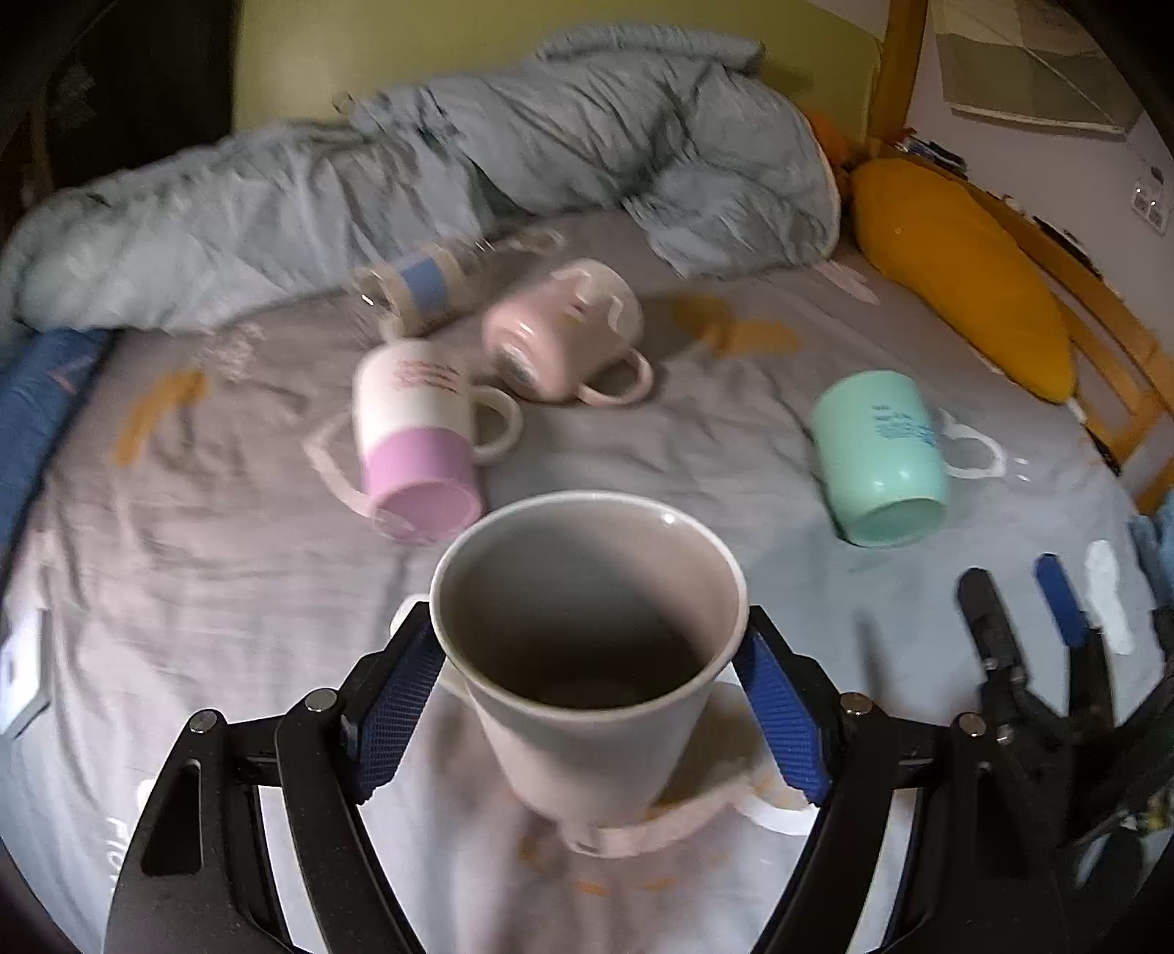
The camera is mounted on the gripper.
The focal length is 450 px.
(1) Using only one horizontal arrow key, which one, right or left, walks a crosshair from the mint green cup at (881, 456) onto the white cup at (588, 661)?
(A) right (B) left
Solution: (B)
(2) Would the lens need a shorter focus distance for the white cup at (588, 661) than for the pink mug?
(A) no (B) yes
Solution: (B)
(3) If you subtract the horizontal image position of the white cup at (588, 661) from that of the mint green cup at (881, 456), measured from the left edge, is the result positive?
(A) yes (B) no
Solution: (A)
